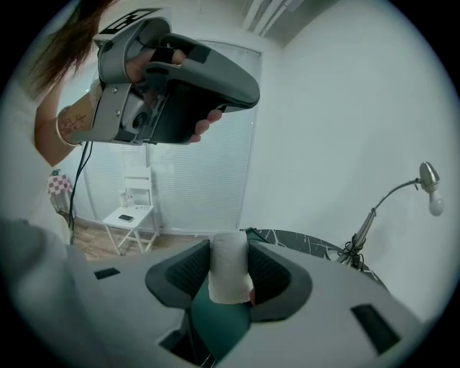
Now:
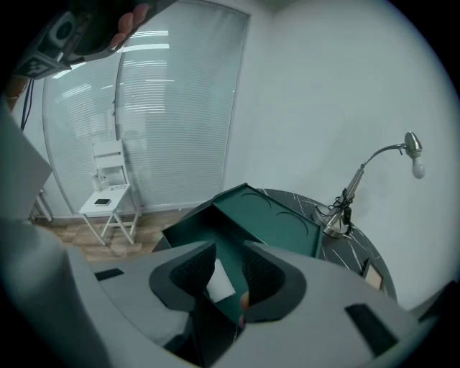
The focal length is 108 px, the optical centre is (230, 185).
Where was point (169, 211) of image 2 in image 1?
[186, 236]
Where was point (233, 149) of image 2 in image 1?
[251, 183]
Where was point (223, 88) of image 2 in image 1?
[242, 126]
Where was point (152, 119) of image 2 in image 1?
[179, 152]
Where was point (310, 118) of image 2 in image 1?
[325, 153]
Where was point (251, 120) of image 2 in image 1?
[269, 155]
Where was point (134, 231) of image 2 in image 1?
[150, 249]
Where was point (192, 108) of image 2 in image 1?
[215, 144]
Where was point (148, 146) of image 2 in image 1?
[173, 176]
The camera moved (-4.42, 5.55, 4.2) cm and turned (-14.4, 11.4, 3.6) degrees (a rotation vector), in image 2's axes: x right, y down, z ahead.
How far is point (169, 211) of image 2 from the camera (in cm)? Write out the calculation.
Match in image 1: (186, 236)
Lens distortion: too large to triangulate
Depth ≈ 118.8 cm
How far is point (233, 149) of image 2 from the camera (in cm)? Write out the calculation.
Match in image 1: (251, 183)
Lens distortion: small
Without the rotation = (251, 183) rotated by (14.4, -11.4, -3.6) degrees = (228, 155)
Shift in y = 155 − 149 = 6 px, too small to triangulate
Depth ≈ 118.7 cm
